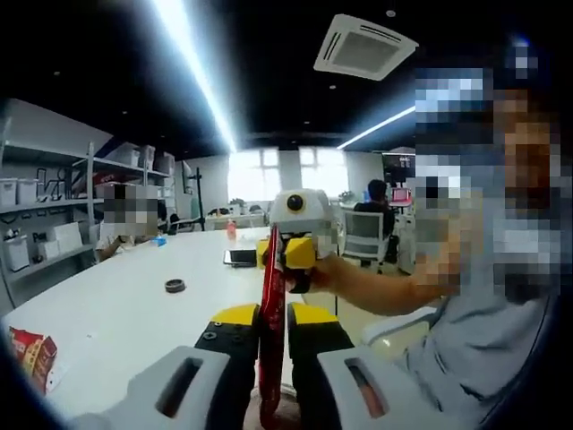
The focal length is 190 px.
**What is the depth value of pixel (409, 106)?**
Roughly 243.8 centimeters.

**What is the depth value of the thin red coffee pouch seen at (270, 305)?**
Roughly 11.6 centimeters.

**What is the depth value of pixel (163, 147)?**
Roughly 382.3 centimeters.

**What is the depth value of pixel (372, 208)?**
Roughly 189.8 centimeters.

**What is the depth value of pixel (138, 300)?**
Roughly 46.1 centimeters.

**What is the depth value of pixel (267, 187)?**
Roughly 526.8 centimeters.

